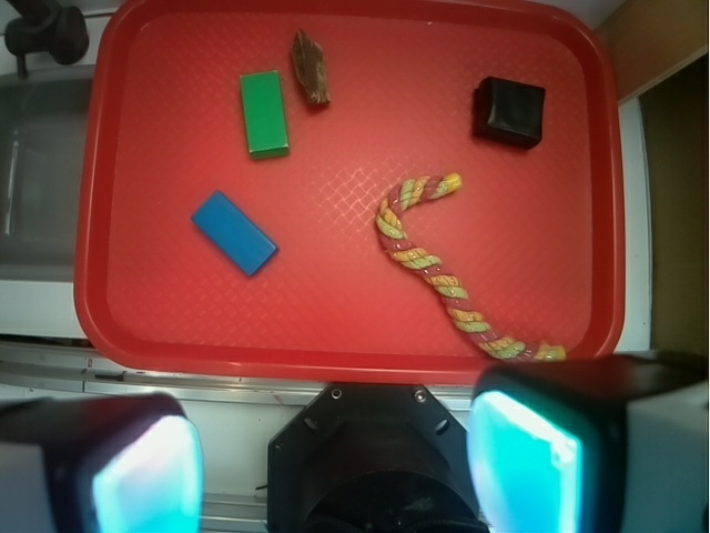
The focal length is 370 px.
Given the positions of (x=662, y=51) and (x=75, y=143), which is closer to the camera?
(x=662, y=51)

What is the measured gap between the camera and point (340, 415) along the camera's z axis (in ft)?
0.820

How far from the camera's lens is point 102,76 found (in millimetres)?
258

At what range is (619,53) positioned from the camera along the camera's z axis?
0.257 m

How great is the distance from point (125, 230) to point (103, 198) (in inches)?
1.11

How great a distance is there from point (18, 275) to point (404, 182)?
0.311 m

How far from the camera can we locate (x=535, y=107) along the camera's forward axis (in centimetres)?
25.4

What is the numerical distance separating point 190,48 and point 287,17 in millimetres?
79

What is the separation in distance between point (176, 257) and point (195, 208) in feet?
0.126

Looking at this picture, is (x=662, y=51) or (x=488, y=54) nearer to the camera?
(x=662, y=51)

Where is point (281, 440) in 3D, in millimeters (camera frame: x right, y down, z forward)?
(-39, 116, 250)

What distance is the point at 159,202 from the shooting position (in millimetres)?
267

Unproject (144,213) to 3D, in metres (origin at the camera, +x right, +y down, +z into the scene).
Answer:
(-0.143, -0.043, 0.267)

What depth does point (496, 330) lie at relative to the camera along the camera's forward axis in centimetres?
25.9

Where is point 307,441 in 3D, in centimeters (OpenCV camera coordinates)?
(-2.0, 11.6, 24.8)

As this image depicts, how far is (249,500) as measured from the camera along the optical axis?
263 millimetres

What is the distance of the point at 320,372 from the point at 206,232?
125 mm

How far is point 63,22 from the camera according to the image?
0.246 meters

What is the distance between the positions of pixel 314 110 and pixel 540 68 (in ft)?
0.597

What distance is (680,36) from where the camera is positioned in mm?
195
